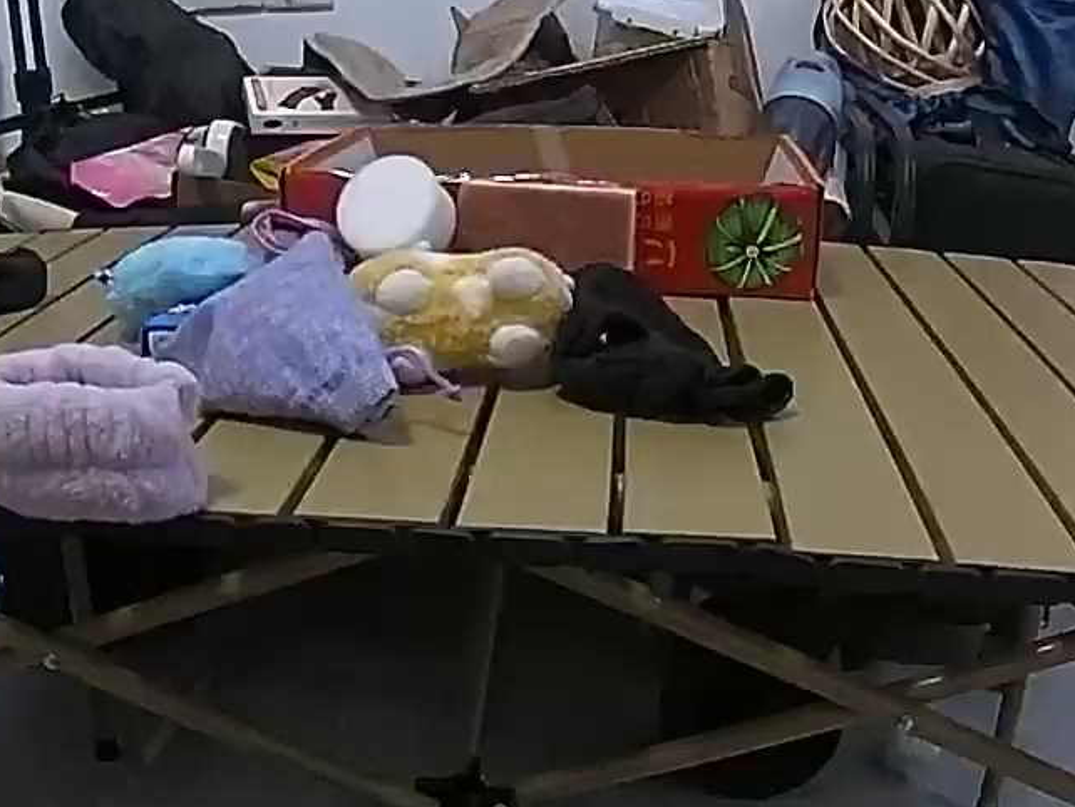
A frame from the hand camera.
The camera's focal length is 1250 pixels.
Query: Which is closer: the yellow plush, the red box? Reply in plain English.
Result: Measured from the camera, the closer of the yellow plush and the red box is the yellow plush.
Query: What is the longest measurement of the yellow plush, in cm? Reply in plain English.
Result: The length of the yellow plush is about 8.7 cm.
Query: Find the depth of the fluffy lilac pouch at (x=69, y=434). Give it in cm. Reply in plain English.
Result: The distance between the lens and the fluffy lilac pouch at (x=69, y=434) is 42.9 cm.
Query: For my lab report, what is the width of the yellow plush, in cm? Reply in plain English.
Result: Side to side, the width of the yellow plush is about 5.4 cm.
